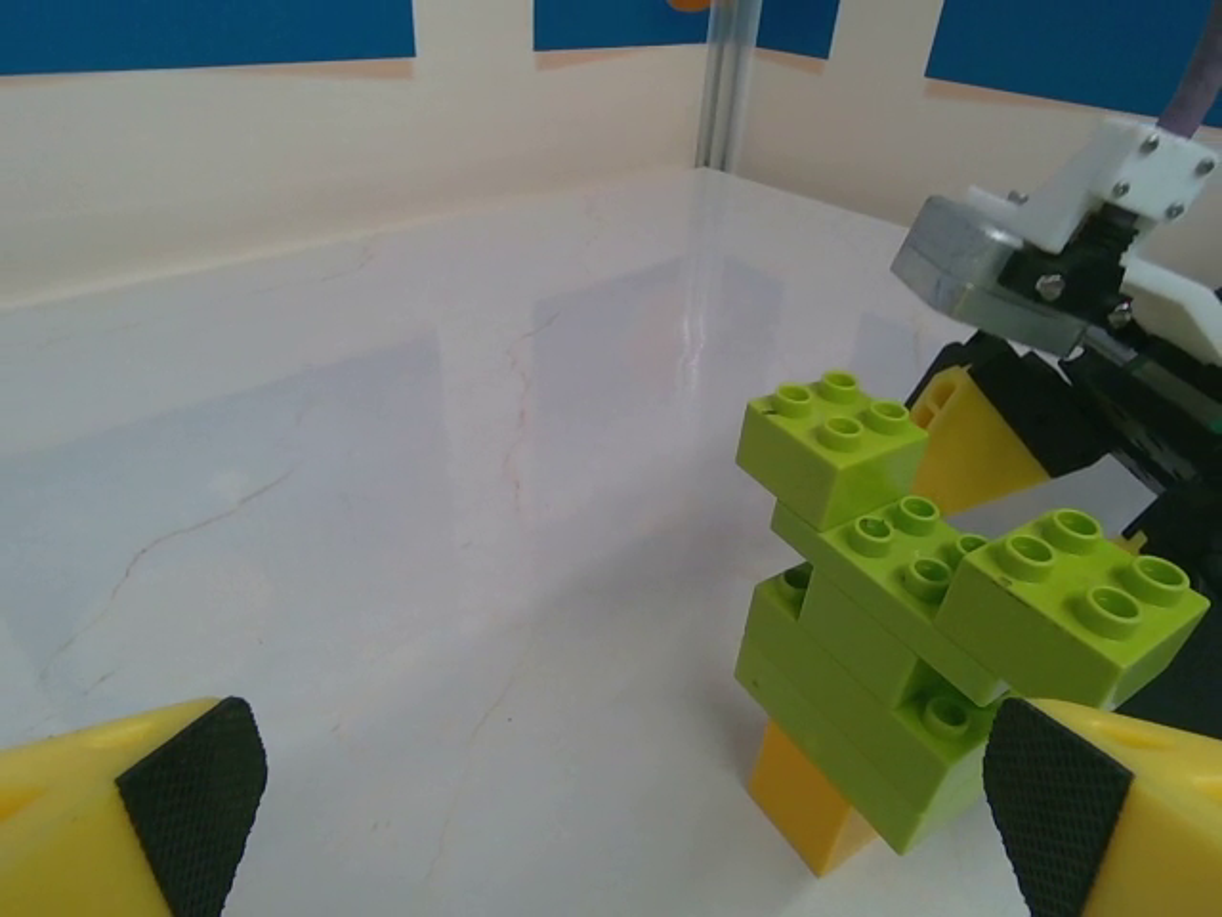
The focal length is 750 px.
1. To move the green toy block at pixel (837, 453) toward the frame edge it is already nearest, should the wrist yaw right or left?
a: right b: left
b
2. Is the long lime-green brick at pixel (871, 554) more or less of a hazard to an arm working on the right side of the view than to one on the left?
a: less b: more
b
